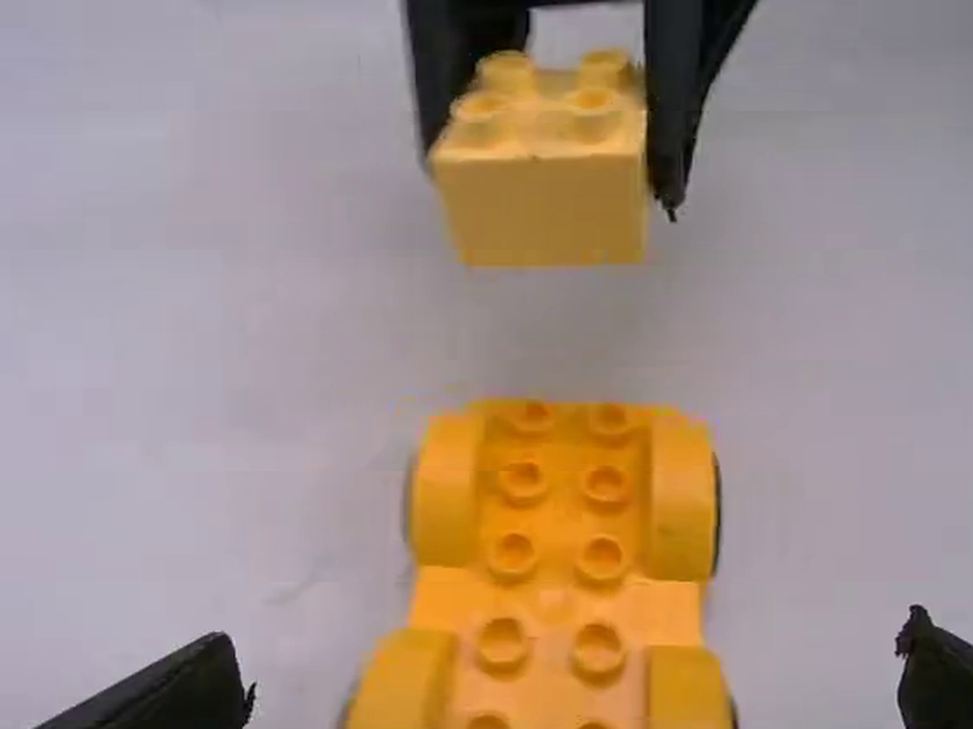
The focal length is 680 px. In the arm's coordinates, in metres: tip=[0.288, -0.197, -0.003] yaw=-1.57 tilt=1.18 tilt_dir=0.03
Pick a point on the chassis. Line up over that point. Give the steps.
Chassis: at (556, 606)
Spot straight below the gripper: (579, 702)
Error right in the image ≈ -0.003 m
Error up in the image ≈ 0.016 m
Image right, in the arm's axes = (cos(yaw), sin(yaw)) = (cos(-1.57), sin(-1.57)) = (0.001, -1.000)
Image up, in the arm's axes = (-sin(yaw), cos(yaw)) = (1.000, 0.001)
Move = error right · image right + error up · image up = -0.003 · (0.001, -1.000) + 0.016 · (1.000, 0.001) = (0.016, 0.003) m
Target = tip + move = (0.288, -0.197) + (0.016, 0.003) = (0.304, -0.194) m
Length of the move = √(0.016² + 0.003²) = 0.016 m
Lined up before the move (within 0.02 m)? 0.016 < 0.02, so yes
